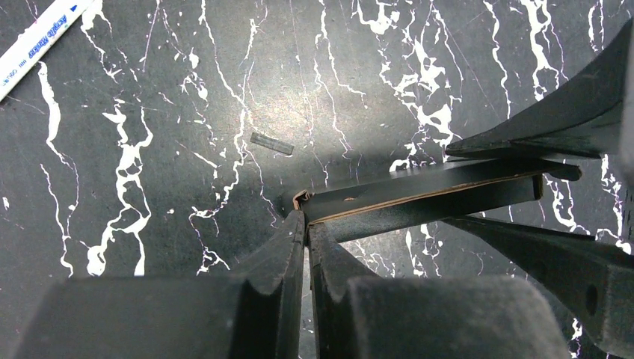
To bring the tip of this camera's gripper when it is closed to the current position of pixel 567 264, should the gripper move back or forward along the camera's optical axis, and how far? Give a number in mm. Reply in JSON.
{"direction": "back", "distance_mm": 50}

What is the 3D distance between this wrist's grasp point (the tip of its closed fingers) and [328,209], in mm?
12

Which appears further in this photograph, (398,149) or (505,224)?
(398,149)

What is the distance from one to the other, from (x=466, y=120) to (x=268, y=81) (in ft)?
0.502

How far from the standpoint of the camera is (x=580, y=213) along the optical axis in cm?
27.1

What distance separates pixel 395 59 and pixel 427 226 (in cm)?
12.7

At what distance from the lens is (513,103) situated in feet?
0.833

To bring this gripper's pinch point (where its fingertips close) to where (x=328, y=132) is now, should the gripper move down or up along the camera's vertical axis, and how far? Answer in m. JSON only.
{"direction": "up", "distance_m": 0.054}

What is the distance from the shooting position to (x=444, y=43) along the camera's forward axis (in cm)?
24.1

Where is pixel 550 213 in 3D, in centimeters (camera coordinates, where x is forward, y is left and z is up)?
(26.6, -19.9, -2.6)

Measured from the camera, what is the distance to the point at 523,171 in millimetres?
161

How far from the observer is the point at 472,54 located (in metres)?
0.246

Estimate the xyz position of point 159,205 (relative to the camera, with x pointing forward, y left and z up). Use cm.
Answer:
(21.5, 10.1, -1.5)

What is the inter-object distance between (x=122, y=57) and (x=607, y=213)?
1.306ft

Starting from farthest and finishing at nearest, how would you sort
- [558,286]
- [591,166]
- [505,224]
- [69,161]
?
[591,166] → [69,161] → [505,224] → [558,286]

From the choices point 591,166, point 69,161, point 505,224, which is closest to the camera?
point 505,224

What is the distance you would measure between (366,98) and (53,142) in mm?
209

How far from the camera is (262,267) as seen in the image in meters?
0.085

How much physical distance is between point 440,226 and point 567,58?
6.82 inches

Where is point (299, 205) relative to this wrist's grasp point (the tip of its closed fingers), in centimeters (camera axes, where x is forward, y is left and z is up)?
(0.8, 0.3, 0.7)

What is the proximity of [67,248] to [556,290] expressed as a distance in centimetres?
25.9

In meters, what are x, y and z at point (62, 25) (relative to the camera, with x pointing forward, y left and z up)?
(0.193, 0.150, 0.095)

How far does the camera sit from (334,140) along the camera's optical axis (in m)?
0.232

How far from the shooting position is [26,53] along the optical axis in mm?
188

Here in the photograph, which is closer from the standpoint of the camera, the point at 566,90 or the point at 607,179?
the point at 566,90

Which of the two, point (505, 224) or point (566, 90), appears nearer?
point (566, 90)

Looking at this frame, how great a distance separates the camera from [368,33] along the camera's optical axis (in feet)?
0.759
